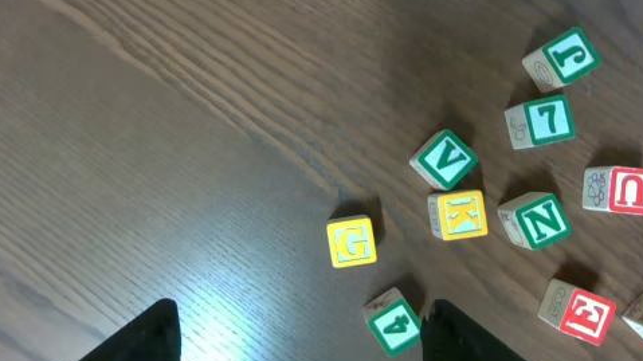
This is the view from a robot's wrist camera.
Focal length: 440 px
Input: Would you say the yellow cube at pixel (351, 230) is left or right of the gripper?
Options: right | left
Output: right
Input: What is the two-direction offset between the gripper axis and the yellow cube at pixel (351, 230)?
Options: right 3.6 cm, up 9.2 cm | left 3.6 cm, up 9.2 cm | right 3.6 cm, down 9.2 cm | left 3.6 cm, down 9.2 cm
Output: right 3.6 cm, down 9.2 cm
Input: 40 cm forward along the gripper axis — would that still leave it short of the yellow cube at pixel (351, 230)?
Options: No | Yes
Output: No
